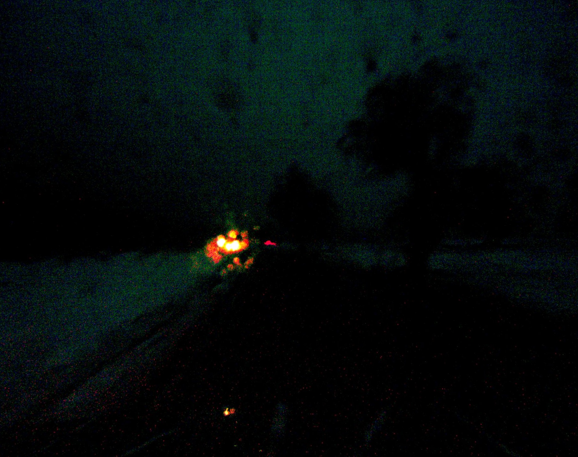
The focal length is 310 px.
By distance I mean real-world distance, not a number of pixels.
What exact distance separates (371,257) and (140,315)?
77.2ft

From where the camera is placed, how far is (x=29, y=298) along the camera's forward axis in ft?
44.7

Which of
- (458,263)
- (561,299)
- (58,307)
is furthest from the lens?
(458,263)

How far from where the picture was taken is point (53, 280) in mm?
20745

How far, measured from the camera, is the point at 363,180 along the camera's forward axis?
20.2m

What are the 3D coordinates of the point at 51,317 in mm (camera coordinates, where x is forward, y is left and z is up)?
(9797, 7733, -2881)

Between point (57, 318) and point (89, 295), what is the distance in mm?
4552

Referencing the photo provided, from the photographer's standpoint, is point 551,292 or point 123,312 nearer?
point 123,312

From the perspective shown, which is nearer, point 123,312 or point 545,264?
point 123,312

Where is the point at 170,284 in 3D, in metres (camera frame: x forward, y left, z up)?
(17.04, 6.64, -3.09)

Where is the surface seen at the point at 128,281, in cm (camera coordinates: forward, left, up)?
(1905, 1007, -329)

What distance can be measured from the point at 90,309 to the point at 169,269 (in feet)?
50.1

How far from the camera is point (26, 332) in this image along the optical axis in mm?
8256

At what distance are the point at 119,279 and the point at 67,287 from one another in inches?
134

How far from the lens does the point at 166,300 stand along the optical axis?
38.9 feet

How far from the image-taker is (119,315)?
376 inches

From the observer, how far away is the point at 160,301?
1154 cm

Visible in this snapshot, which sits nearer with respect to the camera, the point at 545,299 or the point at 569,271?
the point at 545,299

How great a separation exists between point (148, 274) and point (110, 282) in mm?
4072

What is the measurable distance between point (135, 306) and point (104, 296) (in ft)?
12.3

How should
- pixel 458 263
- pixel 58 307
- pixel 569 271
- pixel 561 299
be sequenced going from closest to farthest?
pixel 561 299
pixel 58 307
pixel 569 271
pixel 458 263

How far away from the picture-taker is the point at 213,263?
3187 centimetres

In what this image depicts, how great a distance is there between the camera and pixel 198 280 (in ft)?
56.5
